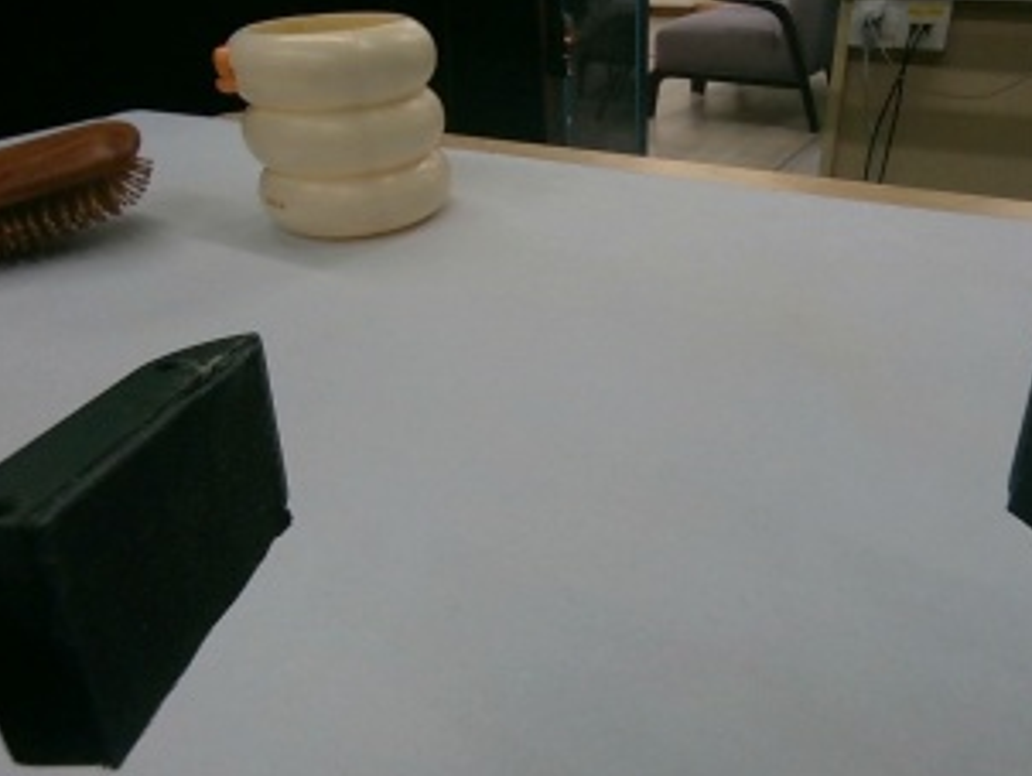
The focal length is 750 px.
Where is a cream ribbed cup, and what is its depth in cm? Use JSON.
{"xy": [336, 121], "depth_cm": 35.6}
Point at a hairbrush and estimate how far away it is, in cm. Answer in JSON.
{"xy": [5, 182], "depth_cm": 35.0}
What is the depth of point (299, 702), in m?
0.159
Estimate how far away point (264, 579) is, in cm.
18.9
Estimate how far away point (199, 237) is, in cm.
39.9
